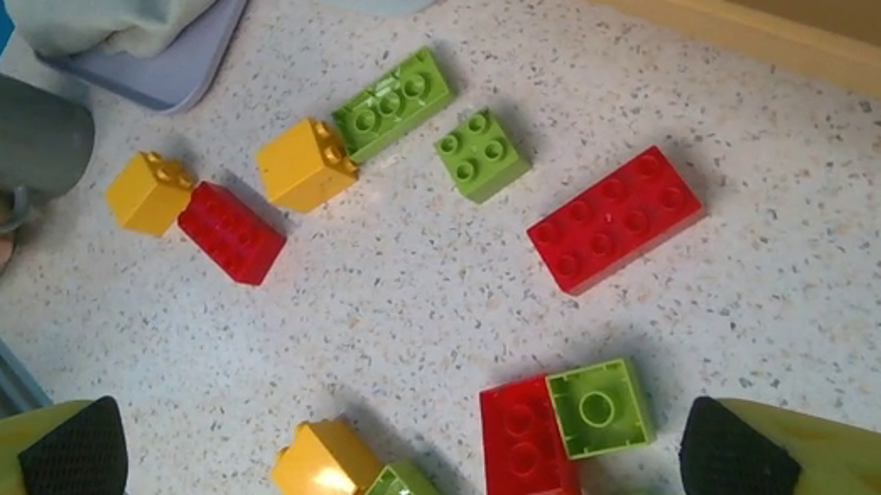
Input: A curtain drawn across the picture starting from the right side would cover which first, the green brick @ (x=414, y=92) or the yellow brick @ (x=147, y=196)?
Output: the green brick
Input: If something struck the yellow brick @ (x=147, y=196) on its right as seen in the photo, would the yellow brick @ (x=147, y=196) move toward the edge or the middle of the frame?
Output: the edge
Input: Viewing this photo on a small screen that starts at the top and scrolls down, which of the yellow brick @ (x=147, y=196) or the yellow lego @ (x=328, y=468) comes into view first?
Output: the yellow brick
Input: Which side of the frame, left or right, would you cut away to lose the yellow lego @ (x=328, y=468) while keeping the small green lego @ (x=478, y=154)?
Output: left
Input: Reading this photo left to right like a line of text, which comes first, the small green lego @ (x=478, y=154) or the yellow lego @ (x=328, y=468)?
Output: the yellow lego
